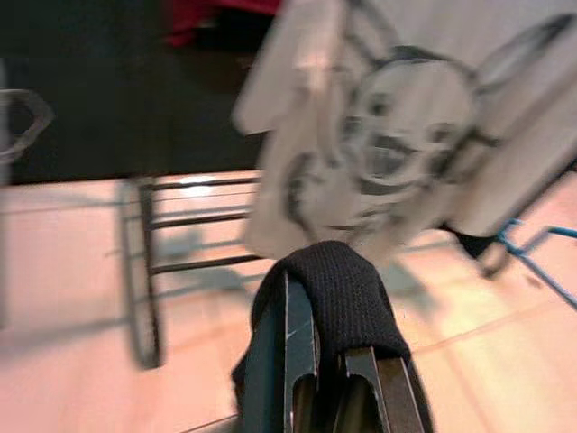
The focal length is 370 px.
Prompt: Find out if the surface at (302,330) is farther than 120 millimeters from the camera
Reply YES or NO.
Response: NO

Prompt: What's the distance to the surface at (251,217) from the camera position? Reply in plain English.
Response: The surface at (251,217) has a depth from the camera of 577 millimeters.

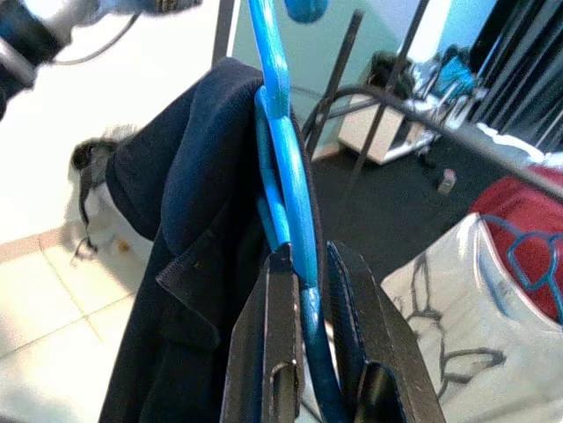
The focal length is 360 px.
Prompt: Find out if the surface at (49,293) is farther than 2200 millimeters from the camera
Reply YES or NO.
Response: NO

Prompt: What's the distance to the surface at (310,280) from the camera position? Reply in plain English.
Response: The surface at (310,280) has a depth from the camera of 84 millimeters.

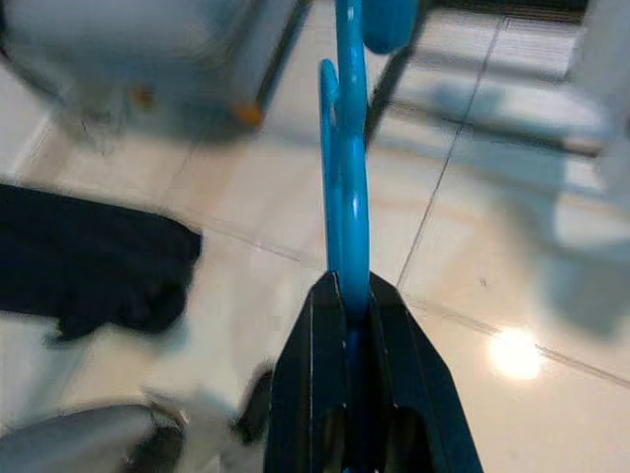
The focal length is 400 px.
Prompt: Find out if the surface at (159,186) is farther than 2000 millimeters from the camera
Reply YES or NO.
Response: NO

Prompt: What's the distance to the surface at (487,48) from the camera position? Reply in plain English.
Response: The surface at (487,48) has a depth from the camera of 830 millimeters.

